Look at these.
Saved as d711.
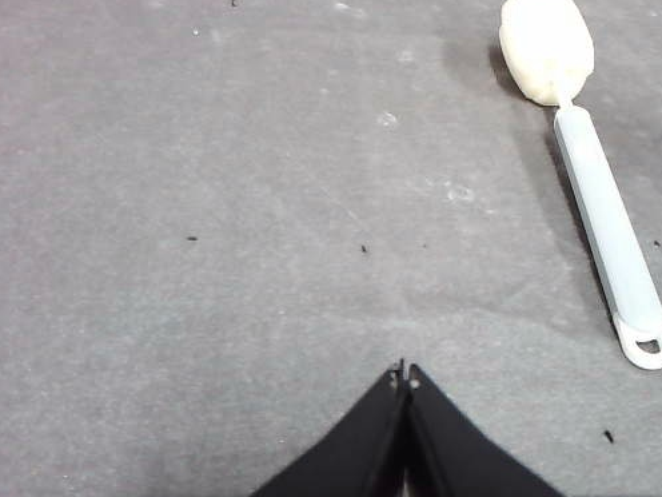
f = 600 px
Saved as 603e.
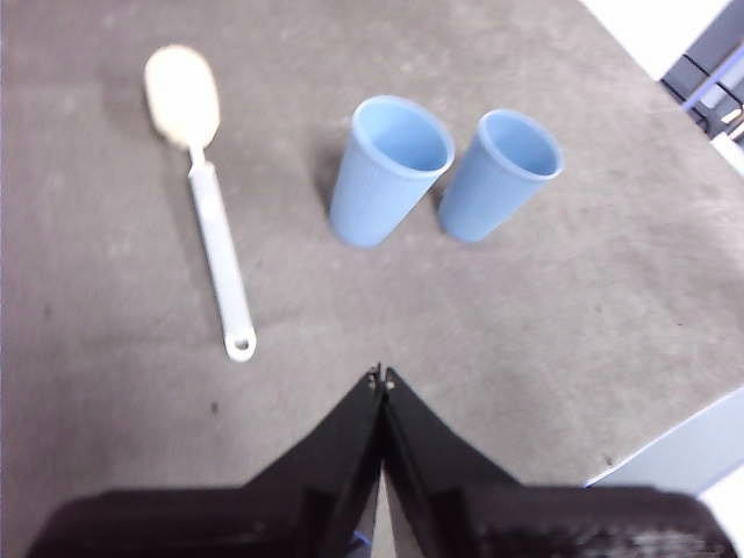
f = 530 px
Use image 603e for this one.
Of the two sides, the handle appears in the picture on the left.
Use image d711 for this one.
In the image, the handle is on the right.
